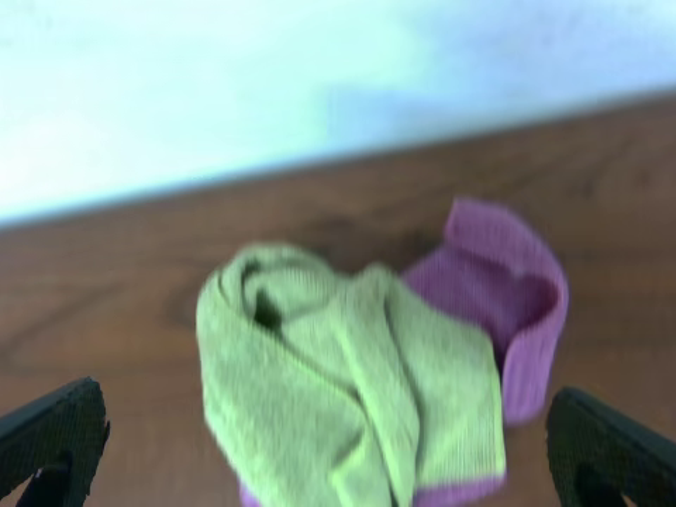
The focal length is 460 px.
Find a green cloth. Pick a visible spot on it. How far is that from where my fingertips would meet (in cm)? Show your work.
Where the fingertips would meet: pixel (321, 419), depth ≈ 9.5 cm
Green cloth: pixel (349, 378), depth ≈ 21.0 cm
Ahead = object depth - fingertip depth = 21.0 - 9.5 = 11.5 cm
Right of the fingertips ≈ 1.3 cm
Down from the fingertips ≈ 2.3 cm
Total distance = √(ahead² + right² + down²) = √(11.5² + 1.3² + 2.3²) = 11.8 cm
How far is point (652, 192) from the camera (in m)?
0.281
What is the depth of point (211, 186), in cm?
34.3
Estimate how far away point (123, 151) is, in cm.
32.1
